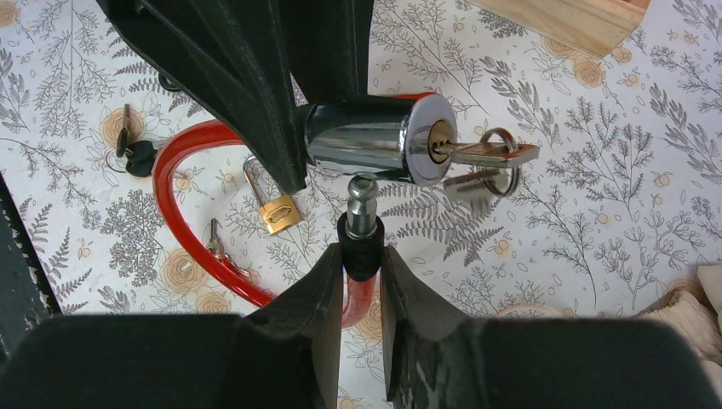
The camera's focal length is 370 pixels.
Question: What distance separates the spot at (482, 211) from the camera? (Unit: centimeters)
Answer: 32.6 centimeters

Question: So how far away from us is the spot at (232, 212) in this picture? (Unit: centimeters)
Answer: 32.7 centimeters

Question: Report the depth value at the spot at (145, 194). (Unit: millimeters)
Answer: 330 millimeters

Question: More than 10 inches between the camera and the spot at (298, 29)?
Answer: No

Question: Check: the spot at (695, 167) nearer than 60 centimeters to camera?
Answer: Yes

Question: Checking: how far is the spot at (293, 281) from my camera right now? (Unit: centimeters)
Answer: 31.7 centimeters

